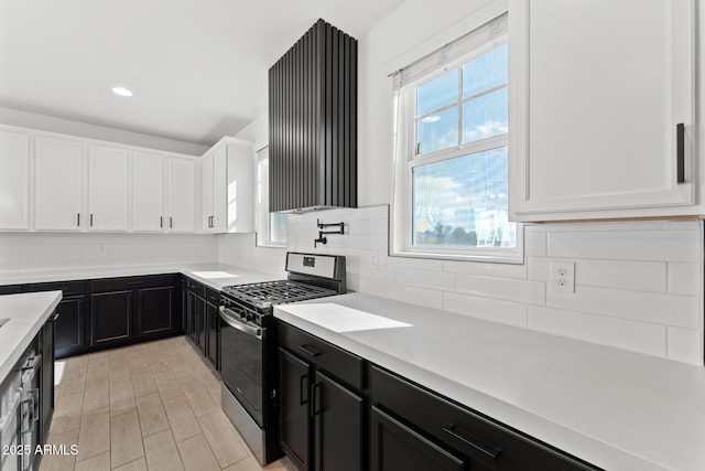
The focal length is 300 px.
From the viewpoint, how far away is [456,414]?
848 millimetres

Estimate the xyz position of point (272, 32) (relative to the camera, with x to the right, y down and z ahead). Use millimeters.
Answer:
(-571, -1450, 2133)

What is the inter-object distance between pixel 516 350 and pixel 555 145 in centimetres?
72

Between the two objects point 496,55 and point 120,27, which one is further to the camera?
point 120,27

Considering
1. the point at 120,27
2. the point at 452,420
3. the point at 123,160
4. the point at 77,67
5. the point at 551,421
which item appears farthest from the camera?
the point at 123,160

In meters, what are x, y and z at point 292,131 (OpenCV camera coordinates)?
(-0.46, -0.80, 2.30)

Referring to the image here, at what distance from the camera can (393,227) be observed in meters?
1.92

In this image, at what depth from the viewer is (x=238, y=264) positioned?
4051 mm

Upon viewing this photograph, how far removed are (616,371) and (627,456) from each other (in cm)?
44

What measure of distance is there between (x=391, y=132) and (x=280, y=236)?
6.28 feet

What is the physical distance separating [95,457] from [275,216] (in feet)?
7.68

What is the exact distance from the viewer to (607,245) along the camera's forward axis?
1111mm

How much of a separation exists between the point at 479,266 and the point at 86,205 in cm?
425

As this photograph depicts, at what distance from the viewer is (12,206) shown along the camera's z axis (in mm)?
3078

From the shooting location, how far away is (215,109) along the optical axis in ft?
11.1

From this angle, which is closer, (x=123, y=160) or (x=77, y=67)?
(x=77, y=67)

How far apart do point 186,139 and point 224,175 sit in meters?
1.38

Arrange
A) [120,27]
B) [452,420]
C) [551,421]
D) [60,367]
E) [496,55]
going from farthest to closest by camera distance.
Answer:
[60,367], [120,27], [496,55], [452,420], [551,421]

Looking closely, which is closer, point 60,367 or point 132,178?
point 60,367

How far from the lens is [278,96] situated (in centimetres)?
245

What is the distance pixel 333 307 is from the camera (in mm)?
1707

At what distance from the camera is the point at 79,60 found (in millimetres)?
2379

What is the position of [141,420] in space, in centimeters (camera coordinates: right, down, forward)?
(-152, 133, 215)
